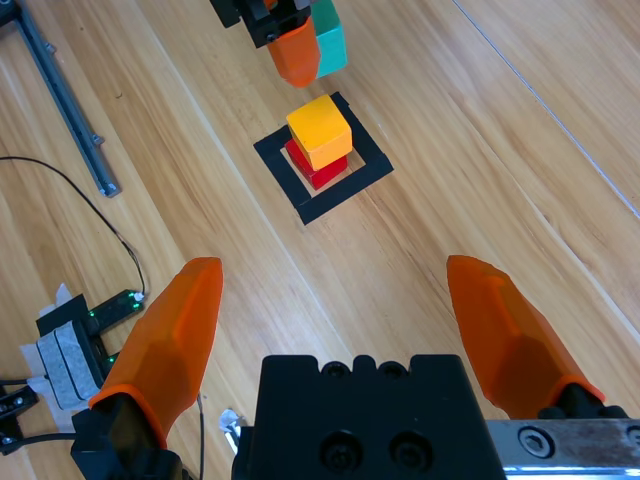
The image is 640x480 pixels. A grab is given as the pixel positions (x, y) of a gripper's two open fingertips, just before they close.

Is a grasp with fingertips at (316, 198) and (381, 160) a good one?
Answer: No

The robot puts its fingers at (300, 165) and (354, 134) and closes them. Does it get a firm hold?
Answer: Yes

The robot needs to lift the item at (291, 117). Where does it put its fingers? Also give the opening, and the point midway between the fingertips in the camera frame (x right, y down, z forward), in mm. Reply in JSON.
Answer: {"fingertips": [[291, 159], [353, 123]], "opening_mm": 62, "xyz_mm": [2, -92, 337]}

